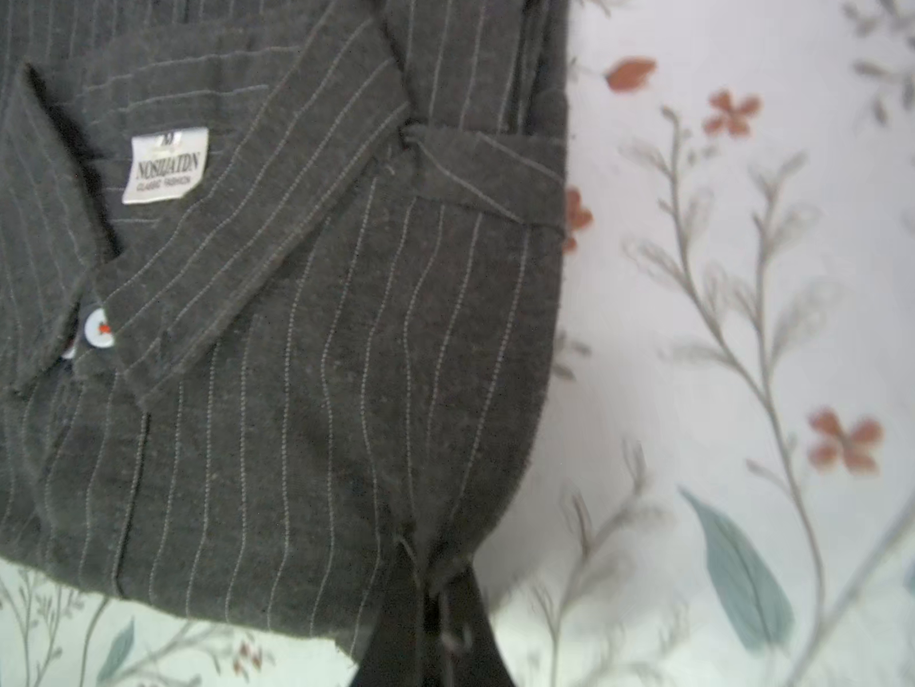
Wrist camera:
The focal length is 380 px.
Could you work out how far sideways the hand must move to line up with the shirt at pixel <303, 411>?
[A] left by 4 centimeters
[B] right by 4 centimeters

[A] left by 4 centimeters

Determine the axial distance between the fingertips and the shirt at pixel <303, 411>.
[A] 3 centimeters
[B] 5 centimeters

[A] 3 centimeters

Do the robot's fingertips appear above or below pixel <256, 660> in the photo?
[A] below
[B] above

[B] above

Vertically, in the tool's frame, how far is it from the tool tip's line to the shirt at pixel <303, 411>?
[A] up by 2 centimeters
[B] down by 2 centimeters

[A] up by 2 centimeters

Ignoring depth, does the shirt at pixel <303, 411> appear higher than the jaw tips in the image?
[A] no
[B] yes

[B] yes

